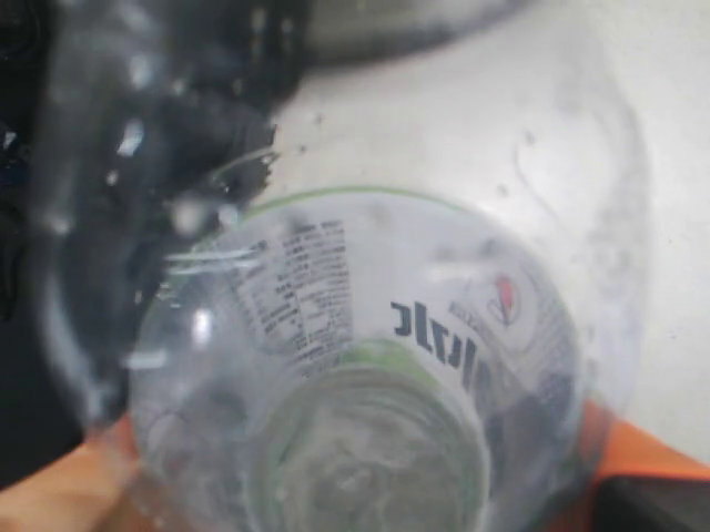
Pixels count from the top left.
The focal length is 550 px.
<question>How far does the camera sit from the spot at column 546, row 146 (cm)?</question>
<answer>27.7 cm</answer>
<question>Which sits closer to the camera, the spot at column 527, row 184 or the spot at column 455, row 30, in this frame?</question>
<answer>the spot at column 527, row 184</answer>
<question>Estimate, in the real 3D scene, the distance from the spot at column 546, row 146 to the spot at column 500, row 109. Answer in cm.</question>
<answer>3.7 cm</answer>
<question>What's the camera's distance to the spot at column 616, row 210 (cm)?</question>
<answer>24.7 cm</answer>
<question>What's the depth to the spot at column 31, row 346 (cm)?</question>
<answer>28.2 cm</answer>
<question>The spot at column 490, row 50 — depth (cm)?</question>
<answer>32.4 cm</answer>
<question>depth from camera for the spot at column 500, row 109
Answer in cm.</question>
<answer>29.9 cm</answer>
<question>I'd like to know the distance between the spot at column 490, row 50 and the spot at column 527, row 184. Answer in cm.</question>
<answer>10.1 cm</answer>
